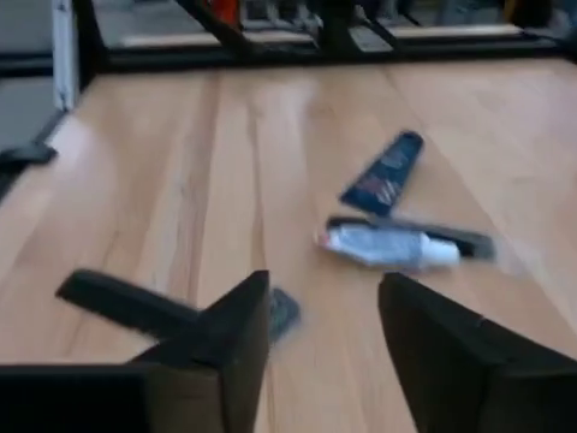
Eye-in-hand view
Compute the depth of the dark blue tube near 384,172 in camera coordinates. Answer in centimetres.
The depth is 36.0 centimetres.
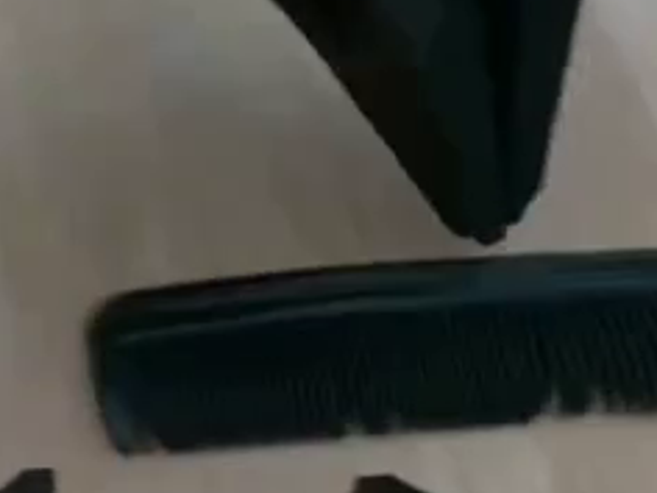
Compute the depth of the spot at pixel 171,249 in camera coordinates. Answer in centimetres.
The depth is 15.1 centimetres.
